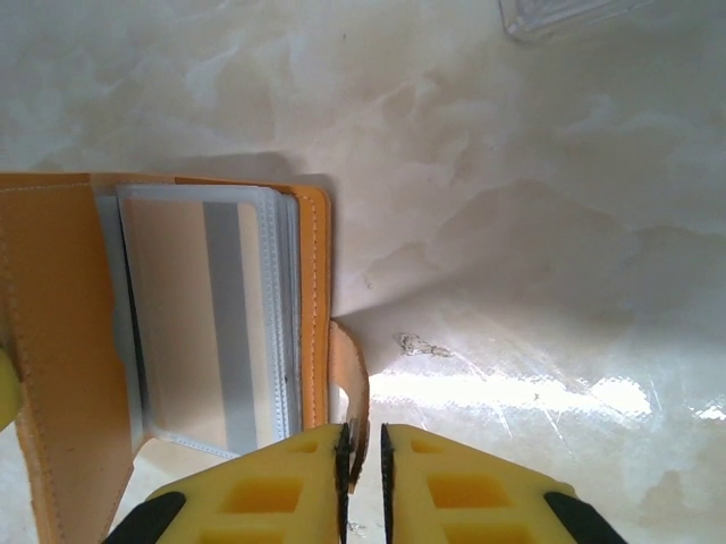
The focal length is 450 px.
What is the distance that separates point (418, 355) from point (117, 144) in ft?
0.419

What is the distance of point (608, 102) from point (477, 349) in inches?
2.73

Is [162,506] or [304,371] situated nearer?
[162,506]

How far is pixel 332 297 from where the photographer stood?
14.0cm

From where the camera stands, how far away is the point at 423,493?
0.211 feet

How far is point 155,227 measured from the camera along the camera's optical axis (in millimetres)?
132

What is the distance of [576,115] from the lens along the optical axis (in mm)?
102

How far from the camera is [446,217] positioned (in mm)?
120

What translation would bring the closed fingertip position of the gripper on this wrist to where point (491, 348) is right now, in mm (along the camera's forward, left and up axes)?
(31, -35, 15)

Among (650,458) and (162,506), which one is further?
(650,458)

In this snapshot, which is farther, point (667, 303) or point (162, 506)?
point (667, 303)

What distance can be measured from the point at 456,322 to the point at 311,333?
4.4 centimetres

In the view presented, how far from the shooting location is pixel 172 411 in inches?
6.02

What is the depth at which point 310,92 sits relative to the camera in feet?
0.411

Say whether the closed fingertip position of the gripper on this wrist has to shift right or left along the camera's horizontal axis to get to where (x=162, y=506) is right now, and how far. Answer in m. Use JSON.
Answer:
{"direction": "left", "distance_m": 0.028}

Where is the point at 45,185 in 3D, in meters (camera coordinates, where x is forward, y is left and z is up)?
(0.112, 0.080, 0.023)

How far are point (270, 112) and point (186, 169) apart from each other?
0.038 meters

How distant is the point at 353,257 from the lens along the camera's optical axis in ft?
0.438

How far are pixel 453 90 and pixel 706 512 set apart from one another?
126 mm

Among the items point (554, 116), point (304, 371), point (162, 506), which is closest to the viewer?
point (162, 506)

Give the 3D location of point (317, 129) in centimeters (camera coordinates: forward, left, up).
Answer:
(12.7, 1.3, 4.2)

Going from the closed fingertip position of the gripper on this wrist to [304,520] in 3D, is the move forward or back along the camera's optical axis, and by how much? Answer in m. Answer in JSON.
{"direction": "back", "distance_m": 0.036}

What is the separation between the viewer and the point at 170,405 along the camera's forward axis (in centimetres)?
15.2

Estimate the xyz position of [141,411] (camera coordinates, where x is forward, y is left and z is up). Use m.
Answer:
(0.154, 0.077, -0.047)

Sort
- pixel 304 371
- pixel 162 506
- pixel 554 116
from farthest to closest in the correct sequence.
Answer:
pixel 304 371
pixel 554 116
pixel 162 506

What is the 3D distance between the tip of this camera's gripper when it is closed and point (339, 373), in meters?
0.048

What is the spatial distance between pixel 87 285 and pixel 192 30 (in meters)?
0.082
